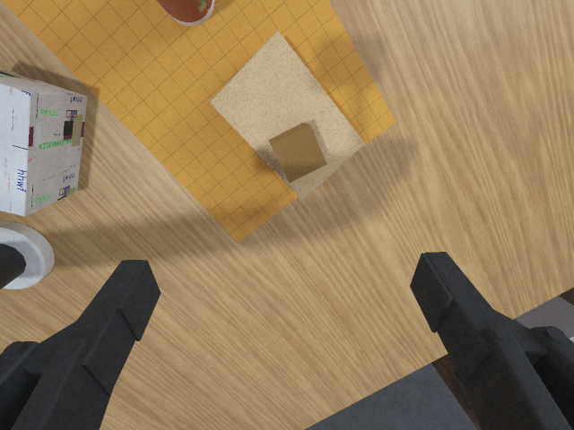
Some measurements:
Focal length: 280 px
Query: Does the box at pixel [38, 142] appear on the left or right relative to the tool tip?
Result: Left
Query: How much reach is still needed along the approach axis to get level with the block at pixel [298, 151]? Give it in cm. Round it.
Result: 17cm
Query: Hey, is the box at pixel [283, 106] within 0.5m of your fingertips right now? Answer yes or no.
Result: Yes
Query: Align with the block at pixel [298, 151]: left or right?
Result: Right
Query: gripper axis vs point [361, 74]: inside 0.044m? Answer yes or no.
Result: No
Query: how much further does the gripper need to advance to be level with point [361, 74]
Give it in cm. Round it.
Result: 29cm
